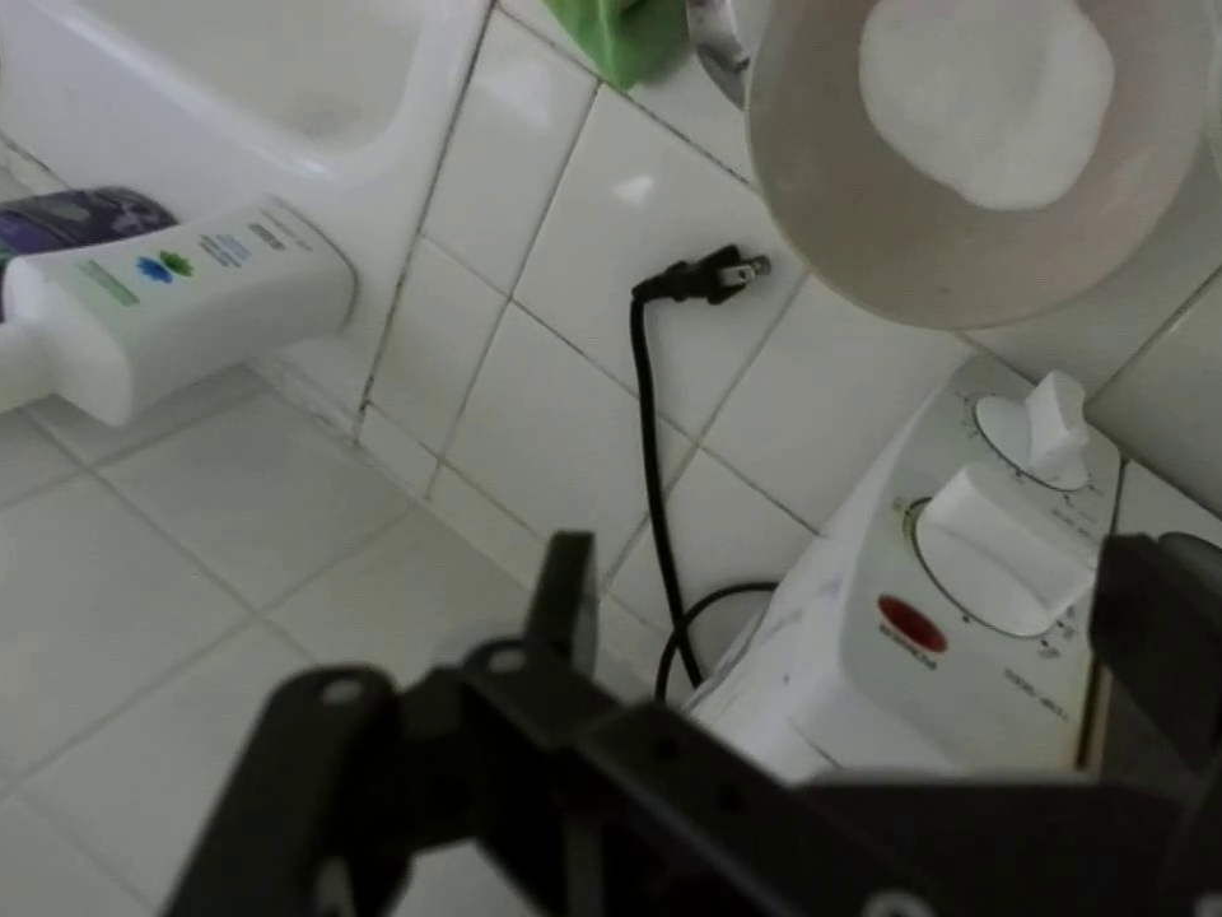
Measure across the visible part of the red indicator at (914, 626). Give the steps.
True span ≈ 1.7 cm
Endpoints: (879, 599), (945, 650)
Span in pixels = √((945 − 879)² + (650 − 599)²) = 83 px
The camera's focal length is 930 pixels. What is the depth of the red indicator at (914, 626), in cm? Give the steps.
Distance from the camera = focal length × true span ÷ span in pixels = 930 × 1.7 ÷ 83 = 19.0 cm
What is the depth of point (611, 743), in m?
0.092
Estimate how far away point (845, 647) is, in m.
0.188
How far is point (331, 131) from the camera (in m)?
0.445
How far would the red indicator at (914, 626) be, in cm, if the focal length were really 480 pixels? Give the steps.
Distance from the camera = focal length × true span ÷ span in pixels = 480 × 1.7 ÷ 83 = 9.8 cm
